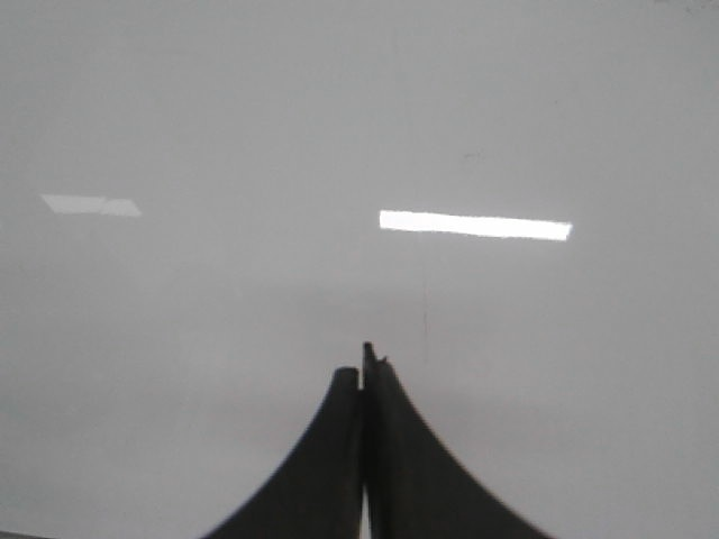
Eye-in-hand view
Measured from the camera, the farther of the point at (x=636, y=124) and the point at (x=342, y=467) is the point at (x=636, y=124).
The distance from the camera to the point at (x=217, y=298) is 0.335 m.
The depth of the point at (x=84, y=475) is 0.348 m.
Judging by eye, the point at (x=156, y=234) is 0.340 m from the camera.
The distance separating the point at (x=156, y=234) and the point at (x=84, y=475) is roughly 0.158 m.
